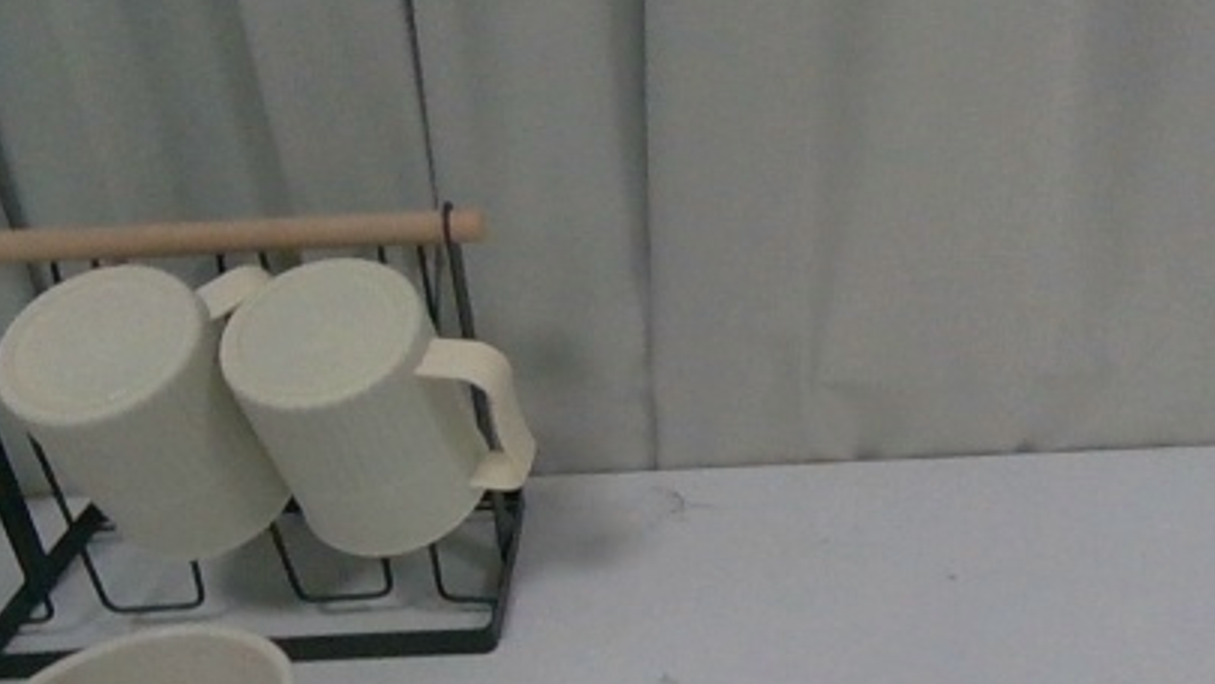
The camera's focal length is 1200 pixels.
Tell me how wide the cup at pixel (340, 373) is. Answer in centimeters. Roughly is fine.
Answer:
9
